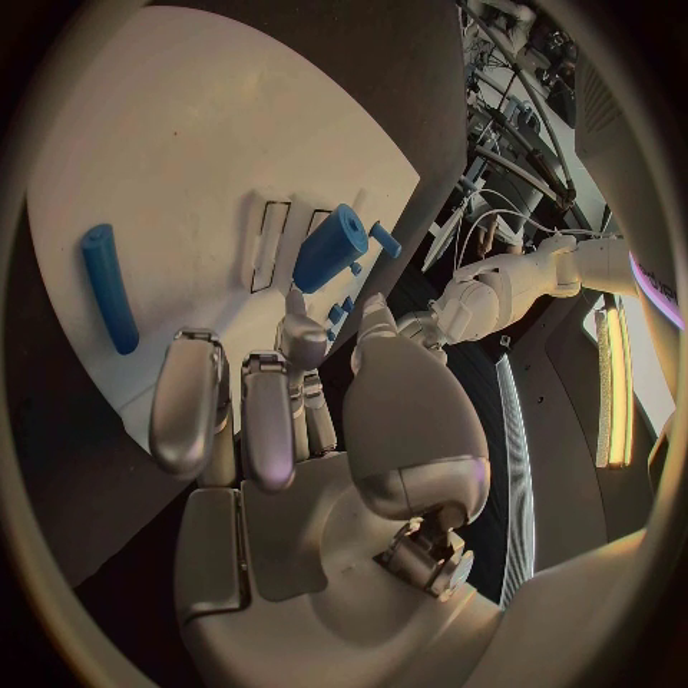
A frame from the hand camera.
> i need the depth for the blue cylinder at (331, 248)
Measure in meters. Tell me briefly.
Along the camera's viewing axis, the blue cylinder at (331, 248) is 0.114m out.
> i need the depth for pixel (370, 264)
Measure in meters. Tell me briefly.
Along the camera's viewing axis, pixel (370, 264) is 0.312m out.
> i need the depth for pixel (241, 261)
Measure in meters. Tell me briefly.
Along the camera's viewing axis, pixel (241, 261) is 0.110m out.
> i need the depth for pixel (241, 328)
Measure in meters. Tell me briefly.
Along the camera's viewing axis, pixel (241, 328) is 0.153m out.
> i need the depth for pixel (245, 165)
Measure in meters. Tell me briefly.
Along the camera's viewing axis, pixel (245, 165) is 0.072m out.
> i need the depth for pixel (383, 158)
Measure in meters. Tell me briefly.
Along the camera's viewing axis, pixel (383, 158) is 0.148m out.
